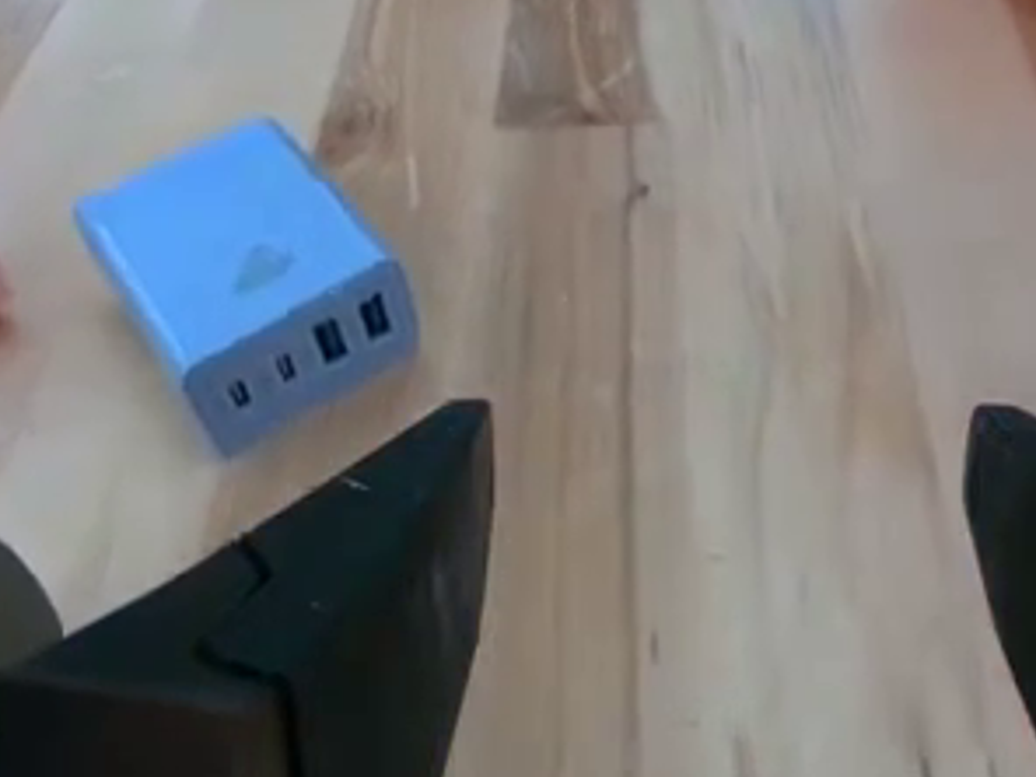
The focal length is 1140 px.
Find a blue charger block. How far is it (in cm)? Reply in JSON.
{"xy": [253, 271], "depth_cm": 20.9}
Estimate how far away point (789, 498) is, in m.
0.200
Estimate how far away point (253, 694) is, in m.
0.056
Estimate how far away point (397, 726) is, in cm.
7.7
